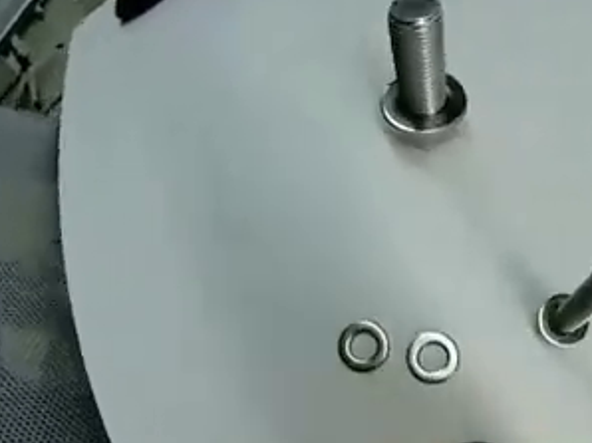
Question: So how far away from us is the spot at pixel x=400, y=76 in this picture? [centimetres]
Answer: Around 15.5 cm.

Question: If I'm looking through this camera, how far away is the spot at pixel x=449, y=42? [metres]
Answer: Around 0.203 m.

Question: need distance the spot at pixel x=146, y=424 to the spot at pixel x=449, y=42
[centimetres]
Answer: Around 24.4 cm.

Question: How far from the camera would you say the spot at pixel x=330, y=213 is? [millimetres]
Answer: Around 182 mm.

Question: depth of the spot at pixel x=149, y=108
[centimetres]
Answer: Around 26.8 cm.

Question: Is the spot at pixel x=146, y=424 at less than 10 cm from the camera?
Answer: Nope.

